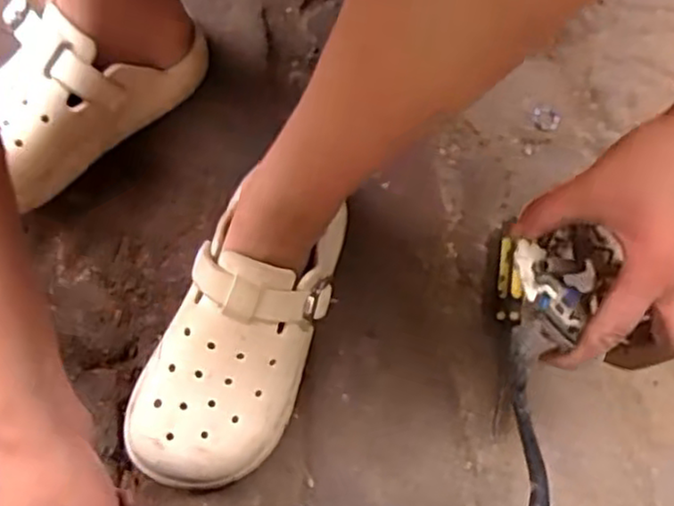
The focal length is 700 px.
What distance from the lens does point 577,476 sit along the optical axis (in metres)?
0.507

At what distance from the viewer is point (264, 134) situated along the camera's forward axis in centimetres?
58.1

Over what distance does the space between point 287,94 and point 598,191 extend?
30.0 centimetres

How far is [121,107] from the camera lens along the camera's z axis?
1.714ft

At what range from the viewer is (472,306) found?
55.2 centimetres

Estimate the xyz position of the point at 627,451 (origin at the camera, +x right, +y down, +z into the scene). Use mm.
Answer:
(212, 147, 527)

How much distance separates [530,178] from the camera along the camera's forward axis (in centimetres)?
59.0

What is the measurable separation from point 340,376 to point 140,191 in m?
0.218

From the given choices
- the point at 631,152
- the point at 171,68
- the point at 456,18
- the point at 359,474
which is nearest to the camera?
the point at 456,18

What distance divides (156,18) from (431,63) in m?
0.291

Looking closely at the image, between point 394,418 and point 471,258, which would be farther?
point 471,258

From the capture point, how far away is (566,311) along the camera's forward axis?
1.390ft

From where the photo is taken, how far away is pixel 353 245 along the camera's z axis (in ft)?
1.798

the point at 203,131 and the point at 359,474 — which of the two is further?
the point at 203,131

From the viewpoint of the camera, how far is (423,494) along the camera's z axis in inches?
19.41

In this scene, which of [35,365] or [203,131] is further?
[203,131]

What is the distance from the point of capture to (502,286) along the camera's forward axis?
1.775ft

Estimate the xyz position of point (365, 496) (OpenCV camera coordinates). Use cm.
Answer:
(2.0, 17.4, 48.7)

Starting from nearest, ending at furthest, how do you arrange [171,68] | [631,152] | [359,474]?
[631,152]
[359,474]
[171,68]

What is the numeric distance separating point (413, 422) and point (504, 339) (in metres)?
0.095

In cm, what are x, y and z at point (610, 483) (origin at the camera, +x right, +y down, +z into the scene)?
(19.6, 16.8, 51.4)

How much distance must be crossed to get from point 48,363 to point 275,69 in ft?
1.230

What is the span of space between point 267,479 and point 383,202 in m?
0.235
